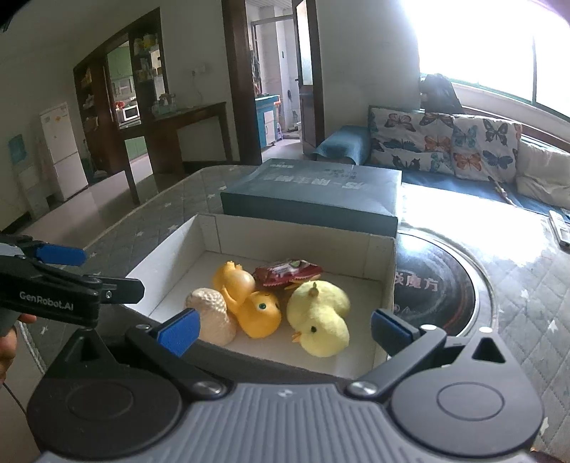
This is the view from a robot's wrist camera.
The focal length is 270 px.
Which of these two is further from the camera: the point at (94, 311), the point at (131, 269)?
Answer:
point at (131, 269)
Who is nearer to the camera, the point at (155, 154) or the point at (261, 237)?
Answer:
point at (261, 237)
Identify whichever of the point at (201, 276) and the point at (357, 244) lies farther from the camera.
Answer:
point at (201, 276)
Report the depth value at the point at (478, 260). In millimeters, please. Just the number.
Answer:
335
